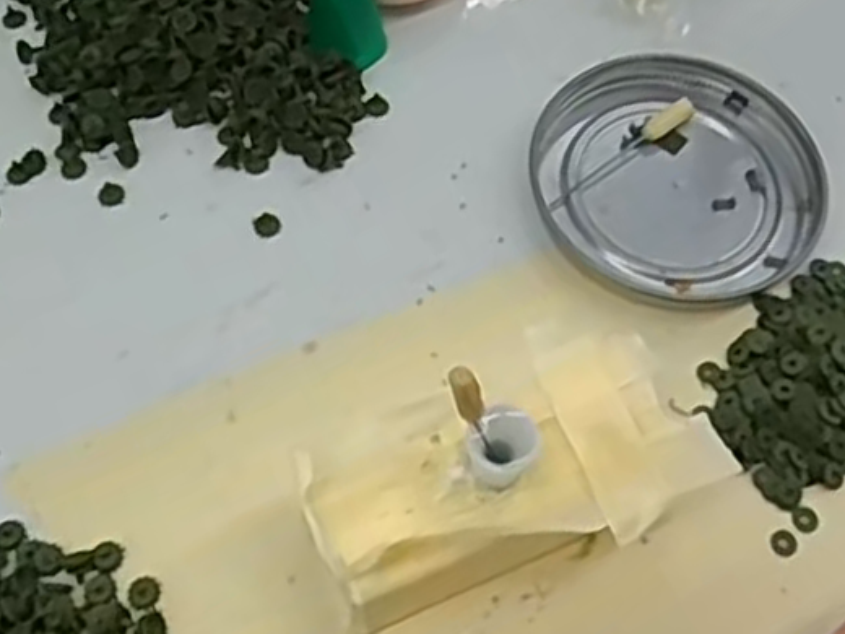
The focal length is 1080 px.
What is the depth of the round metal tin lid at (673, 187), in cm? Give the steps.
Edges: (528, 178), (828, 178)
True span: about 8.4 cm
Span in the image = 828 - 528 = 300 px
Distance from the camera = focal length * true span / span in the image = 1080 * 8.4 / 300 = 30.2 cm
